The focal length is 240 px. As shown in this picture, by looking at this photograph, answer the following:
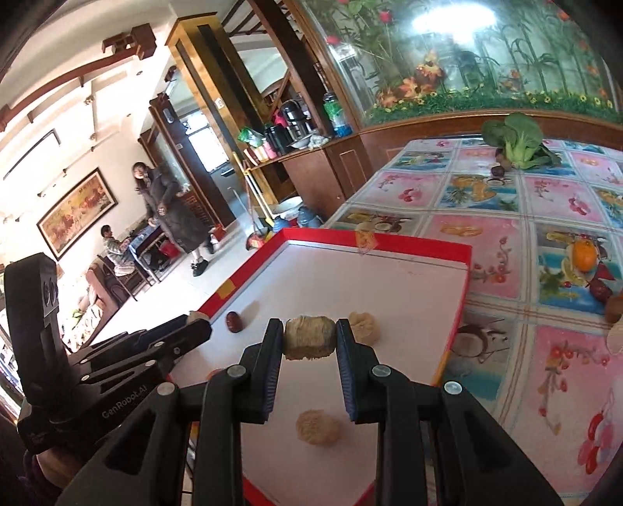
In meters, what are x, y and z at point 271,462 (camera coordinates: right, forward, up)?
(-0.027, 0.124, -0.141)

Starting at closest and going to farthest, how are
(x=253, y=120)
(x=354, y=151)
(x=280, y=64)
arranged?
(x=354, y=151) < (x=253, y=120) < (x=280, y=64)

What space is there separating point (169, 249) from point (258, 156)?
8.574 ft

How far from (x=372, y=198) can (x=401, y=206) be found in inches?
2.35

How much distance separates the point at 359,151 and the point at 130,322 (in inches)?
124.41

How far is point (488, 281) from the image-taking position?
173 mm

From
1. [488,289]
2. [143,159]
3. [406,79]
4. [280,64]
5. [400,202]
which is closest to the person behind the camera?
[488,289]

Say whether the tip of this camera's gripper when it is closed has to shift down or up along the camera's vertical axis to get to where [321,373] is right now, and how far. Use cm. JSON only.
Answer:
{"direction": "down", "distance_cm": 5.0}

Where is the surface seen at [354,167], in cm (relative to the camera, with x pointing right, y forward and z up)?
(28.4, 139.3, 59.4)

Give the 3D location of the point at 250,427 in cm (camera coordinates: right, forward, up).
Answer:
(-4.5, 15.3, -12.9)

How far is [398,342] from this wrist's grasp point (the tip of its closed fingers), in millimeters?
82

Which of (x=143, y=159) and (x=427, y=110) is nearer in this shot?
(x=427, y=110)

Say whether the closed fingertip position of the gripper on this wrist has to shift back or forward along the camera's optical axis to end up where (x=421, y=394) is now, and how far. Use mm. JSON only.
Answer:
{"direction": "back", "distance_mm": 62}

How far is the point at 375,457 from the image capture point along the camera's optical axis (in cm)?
10.7

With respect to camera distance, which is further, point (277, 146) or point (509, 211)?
point (277, 146)

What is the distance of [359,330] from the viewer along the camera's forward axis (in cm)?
17.4

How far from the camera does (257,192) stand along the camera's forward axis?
6.690ft

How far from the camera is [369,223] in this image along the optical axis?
0.327 m

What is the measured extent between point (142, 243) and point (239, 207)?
1.696 m

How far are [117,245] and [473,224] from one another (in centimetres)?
367.5

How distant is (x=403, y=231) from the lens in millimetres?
287

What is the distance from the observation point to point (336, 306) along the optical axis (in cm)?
22.4

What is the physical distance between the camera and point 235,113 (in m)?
1.663

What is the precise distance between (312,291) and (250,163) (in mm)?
1856

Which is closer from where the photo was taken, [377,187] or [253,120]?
[377,187]

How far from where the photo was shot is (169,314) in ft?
6.802

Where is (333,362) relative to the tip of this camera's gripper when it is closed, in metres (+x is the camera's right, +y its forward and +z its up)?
(0.018, 0.048, -0.042)
